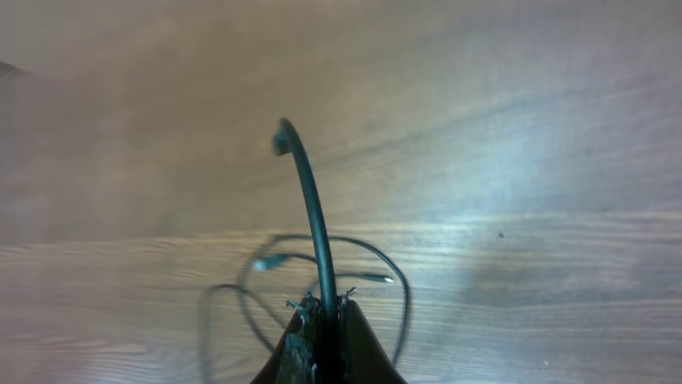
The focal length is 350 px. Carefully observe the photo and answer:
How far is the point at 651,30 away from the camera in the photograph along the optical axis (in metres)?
0.315

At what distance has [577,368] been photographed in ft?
1.021

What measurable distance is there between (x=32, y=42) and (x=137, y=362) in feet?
2.119

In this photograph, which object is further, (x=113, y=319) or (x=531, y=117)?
(x=113, y=319)

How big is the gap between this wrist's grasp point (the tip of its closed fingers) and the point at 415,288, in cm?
30.1

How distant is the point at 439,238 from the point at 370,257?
8.1 cm

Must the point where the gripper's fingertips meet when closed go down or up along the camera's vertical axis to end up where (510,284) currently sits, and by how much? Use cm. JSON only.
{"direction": "down", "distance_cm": 5.8}

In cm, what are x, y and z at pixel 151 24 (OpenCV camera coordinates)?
(-32.1, -28.7, 59.2)

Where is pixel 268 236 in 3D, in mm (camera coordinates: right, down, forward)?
(-92, 60, 455)

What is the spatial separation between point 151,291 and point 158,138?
0.794ft

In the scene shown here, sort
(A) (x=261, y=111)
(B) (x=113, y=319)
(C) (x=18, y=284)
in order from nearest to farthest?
1. (A) (x=261, y=111)
2. (B) (x=113, y=319)
3. (C) (x=18, y=284)

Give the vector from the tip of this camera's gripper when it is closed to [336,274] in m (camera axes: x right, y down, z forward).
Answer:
(-0.002, 0.066, 0.318)

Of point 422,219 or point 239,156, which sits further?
point 239,156

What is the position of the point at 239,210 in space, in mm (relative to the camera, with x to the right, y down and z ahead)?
(-136, 28, 478)

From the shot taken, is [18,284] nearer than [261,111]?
No

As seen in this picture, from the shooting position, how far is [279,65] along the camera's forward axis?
0.476m

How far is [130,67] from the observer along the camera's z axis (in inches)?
23.73

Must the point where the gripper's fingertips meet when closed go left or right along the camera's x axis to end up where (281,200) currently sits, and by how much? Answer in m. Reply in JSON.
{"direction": "left", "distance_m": 0.073}

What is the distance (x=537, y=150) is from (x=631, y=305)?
0.158 metres

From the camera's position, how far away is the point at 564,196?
328 mm

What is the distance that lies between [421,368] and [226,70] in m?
0.471

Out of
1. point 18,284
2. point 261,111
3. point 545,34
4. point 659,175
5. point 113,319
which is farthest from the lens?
point 18,284

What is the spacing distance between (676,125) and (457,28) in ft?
0.726

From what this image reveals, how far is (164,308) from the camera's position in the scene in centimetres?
51.5

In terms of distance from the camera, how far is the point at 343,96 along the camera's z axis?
43.3cm

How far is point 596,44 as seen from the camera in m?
0.331

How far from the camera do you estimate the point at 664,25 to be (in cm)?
31.2
